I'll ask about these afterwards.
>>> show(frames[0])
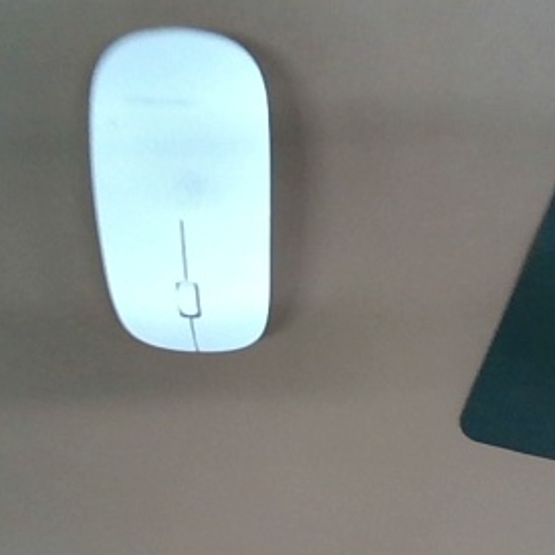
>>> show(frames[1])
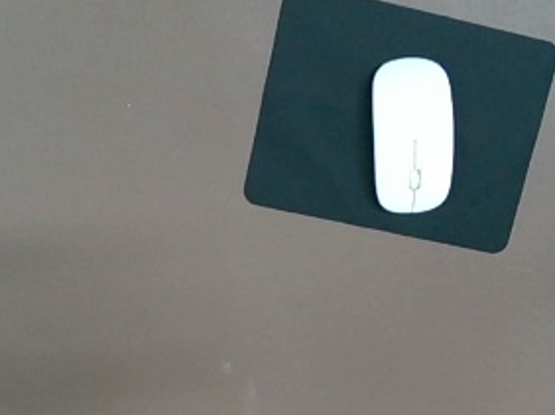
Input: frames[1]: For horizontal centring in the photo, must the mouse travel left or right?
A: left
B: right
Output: A
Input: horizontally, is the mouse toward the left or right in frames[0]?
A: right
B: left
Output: B
